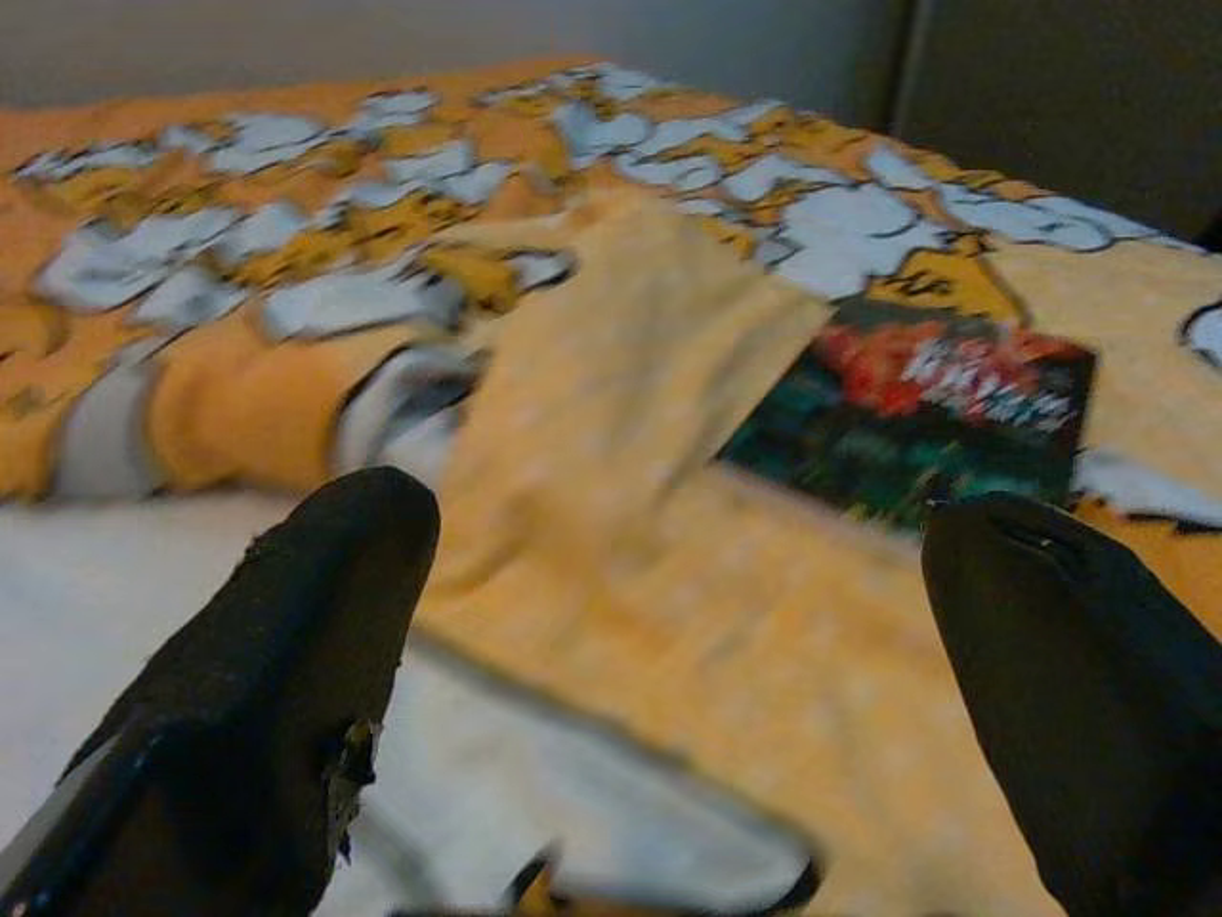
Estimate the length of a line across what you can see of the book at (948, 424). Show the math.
Actual size ≈ 13.7 cm
Edge pixels: (774, 386), (1076, 453)
Size in pixels = √((1076 − 774)² + (453 − 386)²) = 309 px
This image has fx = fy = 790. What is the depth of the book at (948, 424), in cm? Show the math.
Distance from the camera = focal length × actual size ÷ size in pixels = 790 × 13.7 ÷ 309 = 35.0 cm
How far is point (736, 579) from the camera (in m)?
0.301
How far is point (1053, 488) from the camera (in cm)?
32.7
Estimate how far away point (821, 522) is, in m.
0.319
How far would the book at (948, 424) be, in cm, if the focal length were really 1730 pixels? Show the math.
Distance from the camera = focal length × actual size ÷ size in pixels = 1730 × 13.7 ÷ 309 = 76.7 cm
